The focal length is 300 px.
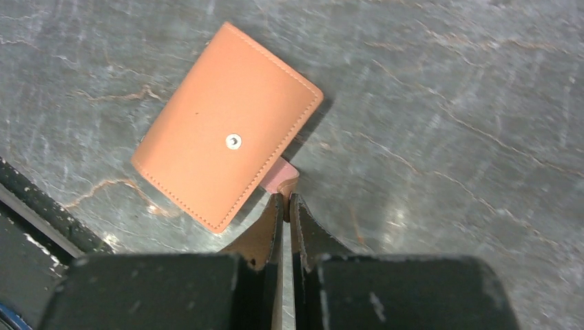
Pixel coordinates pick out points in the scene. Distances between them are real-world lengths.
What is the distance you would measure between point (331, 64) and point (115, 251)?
19.6 centimetres

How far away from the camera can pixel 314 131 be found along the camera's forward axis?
17.8 cm

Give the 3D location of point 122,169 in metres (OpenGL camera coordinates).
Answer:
(-0.118, -0.002, -0.209)

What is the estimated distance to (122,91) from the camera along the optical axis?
0.684 ft

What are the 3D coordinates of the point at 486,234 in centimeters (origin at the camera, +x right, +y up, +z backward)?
(10.4, -3.6, -15.7)

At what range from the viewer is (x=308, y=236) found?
89 mm

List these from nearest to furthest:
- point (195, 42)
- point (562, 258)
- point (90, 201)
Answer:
point (562, 258) < point (195, 42) < point (90, 201)

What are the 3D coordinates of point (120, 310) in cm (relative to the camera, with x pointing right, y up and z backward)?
(-1.7, -1.4, -2.9)

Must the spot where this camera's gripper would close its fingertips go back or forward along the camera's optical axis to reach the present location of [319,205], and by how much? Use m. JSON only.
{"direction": "forward", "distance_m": 0.028}

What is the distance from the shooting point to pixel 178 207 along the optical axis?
7.83 inches

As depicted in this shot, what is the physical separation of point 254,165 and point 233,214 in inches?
1.26

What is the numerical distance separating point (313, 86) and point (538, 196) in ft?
0.43

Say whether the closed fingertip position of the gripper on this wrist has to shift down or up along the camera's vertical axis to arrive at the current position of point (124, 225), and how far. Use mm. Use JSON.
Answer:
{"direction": "down", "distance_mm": 25}

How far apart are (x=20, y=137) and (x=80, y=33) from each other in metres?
0.10

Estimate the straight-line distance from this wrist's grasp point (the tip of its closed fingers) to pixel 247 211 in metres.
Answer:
0.05

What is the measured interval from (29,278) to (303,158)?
232mm

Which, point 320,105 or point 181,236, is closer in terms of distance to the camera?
point 320,105

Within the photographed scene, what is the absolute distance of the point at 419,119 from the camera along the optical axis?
0.16 meters

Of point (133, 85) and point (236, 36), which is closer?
point (236, 36)

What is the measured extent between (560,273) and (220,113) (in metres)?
0.20

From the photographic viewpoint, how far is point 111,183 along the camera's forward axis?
21.1 cm

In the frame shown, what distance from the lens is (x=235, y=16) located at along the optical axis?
7.43 inches

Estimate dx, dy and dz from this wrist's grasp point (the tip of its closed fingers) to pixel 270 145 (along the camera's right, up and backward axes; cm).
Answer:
(-1.0, 2.9, -1.8)

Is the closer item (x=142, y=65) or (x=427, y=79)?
(x=427, y=79)

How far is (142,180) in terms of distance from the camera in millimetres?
205

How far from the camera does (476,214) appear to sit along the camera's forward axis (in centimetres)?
15.8

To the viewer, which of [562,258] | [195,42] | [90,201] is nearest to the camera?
[562,258]
